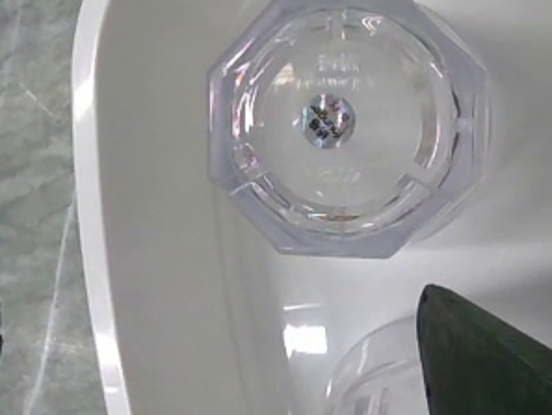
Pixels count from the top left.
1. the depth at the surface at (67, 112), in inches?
11.2 in, roughly.
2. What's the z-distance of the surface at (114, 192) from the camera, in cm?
20.4 cm, roughly.
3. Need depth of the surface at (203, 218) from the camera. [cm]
About 25.2 cm.
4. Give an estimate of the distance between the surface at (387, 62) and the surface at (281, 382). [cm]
Just about 14.1 cm.
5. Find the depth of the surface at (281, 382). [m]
It's roughly 0.268 m from the lens.
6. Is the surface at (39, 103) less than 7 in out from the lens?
no
